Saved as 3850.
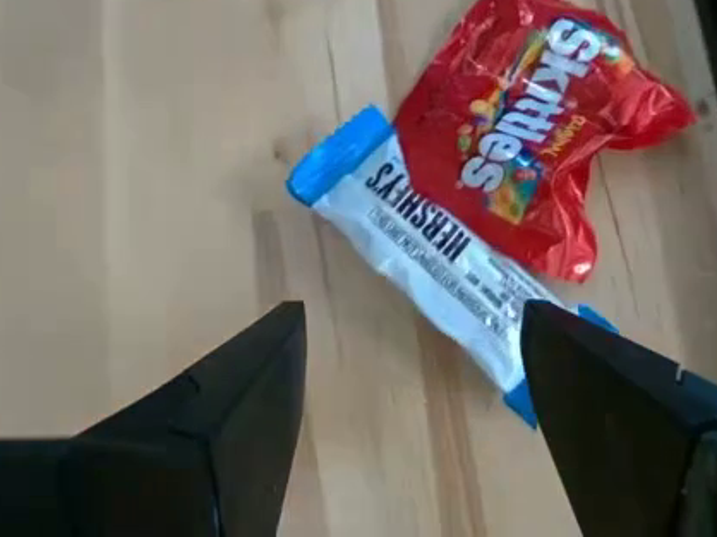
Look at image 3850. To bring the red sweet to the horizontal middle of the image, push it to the left.
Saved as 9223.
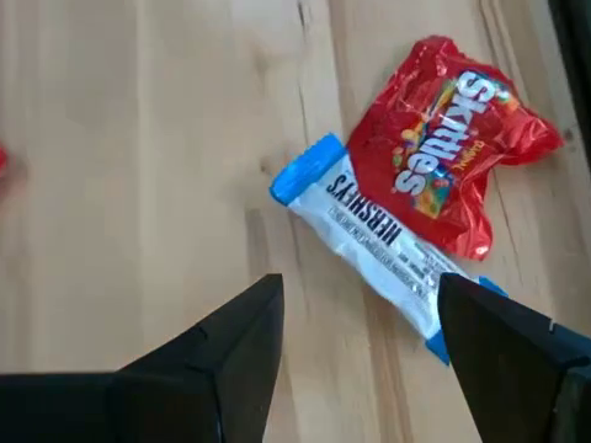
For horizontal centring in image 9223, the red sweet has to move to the left.
